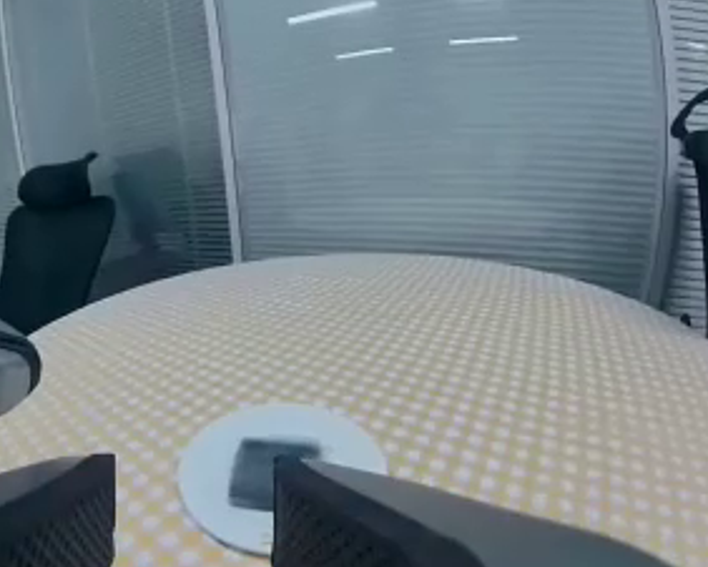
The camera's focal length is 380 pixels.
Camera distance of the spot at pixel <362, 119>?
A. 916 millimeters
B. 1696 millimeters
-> A
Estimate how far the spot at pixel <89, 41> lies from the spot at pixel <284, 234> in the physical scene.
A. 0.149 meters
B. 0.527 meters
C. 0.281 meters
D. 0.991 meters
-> D
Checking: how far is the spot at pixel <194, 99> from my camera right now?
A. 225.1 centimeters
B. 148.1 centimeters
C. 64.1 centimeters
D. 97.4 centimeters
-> D
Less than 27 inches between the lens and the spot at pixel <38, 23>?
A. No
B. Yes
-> A
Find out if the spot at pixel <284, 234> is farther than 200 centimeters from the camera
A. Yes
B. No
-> B
